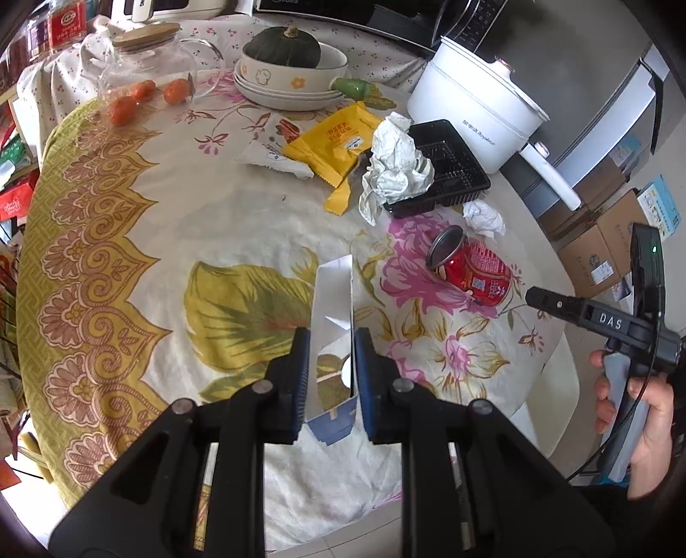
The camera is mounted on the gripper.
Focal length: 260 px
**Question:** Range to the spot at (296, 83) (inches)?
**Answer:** 10.2 inches

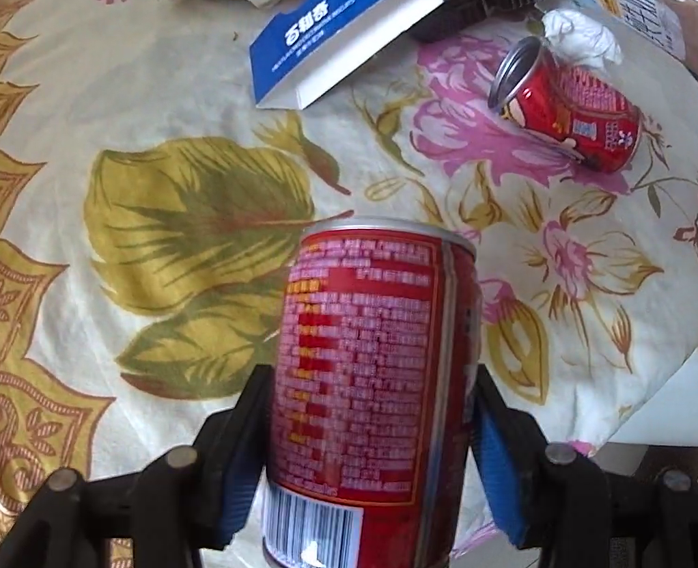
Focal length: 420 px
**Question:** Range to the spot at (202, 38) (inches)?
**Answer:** 7.9 inches

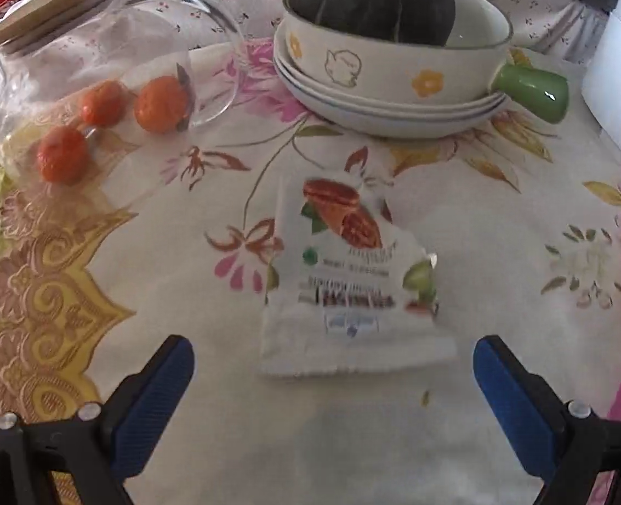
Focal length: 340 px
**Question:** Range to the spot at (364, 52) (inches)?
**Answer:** 5.6 inches

